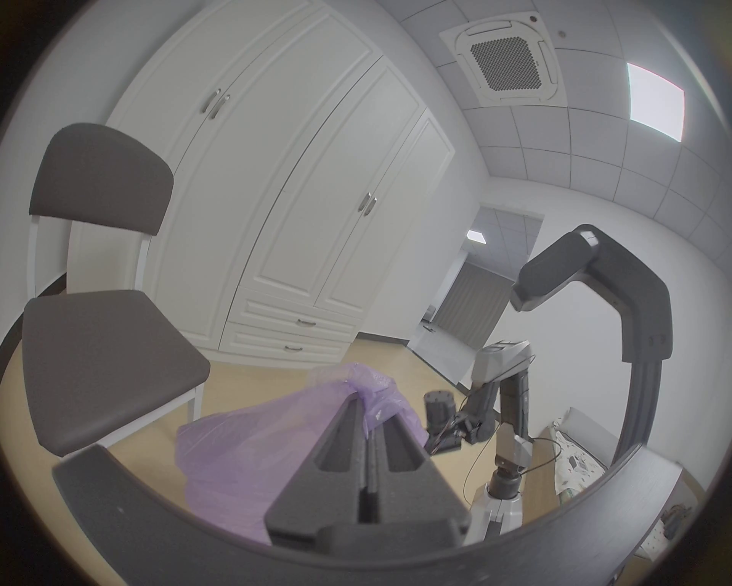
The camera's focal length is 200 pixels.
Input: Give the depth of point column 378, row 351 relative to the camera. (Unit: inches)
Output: 84.6 in.
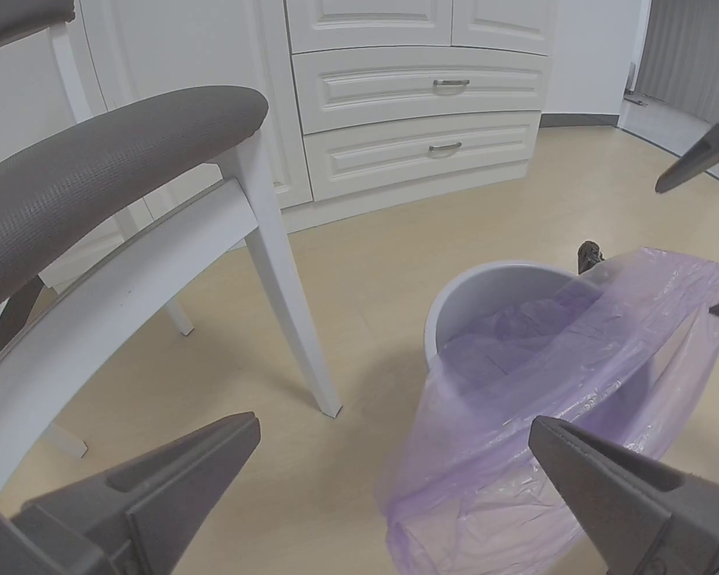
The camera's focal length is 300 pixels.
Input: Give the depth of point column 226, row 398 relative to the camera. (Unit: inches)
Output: 19.2 in.
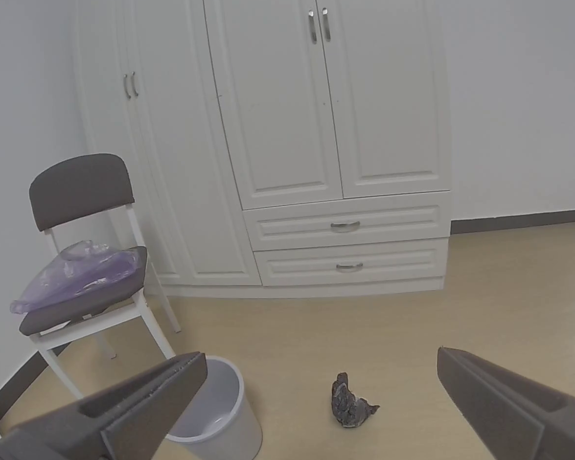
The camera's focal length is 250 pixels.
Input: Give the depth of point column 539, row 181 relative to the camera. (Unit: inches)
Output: 42.6 in.
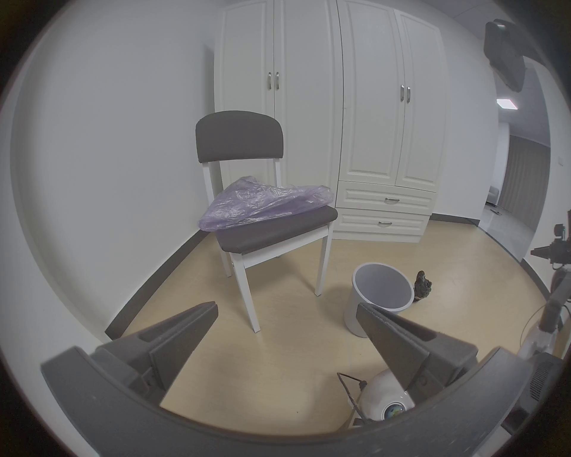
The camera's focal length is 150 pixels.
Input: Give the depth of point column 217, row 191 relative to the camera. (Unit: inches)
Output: 44.9 in.
